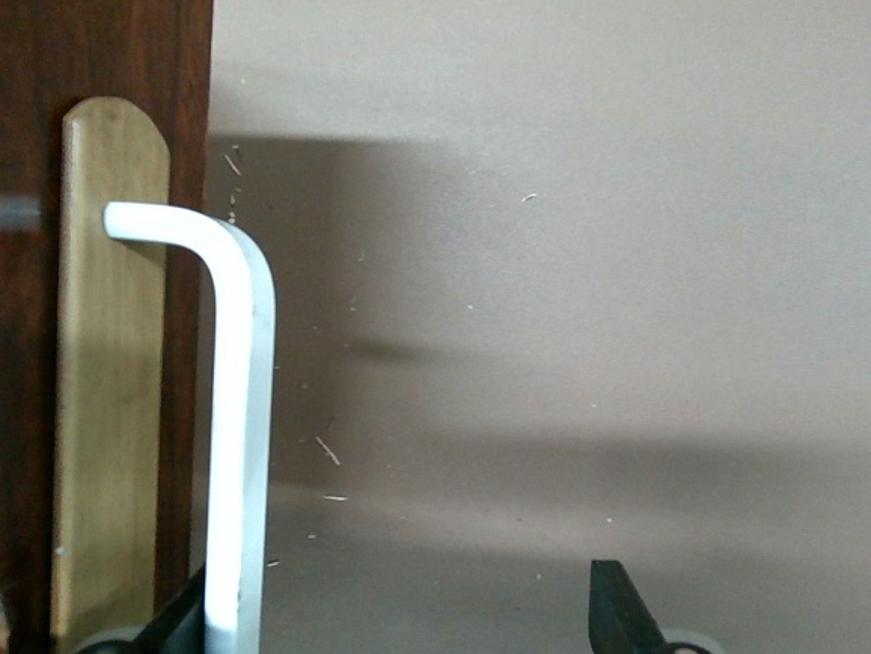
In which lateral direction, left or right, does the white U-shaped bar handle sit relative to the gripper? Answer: Left.
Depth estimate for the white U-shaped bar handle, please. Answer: 0.110 m.
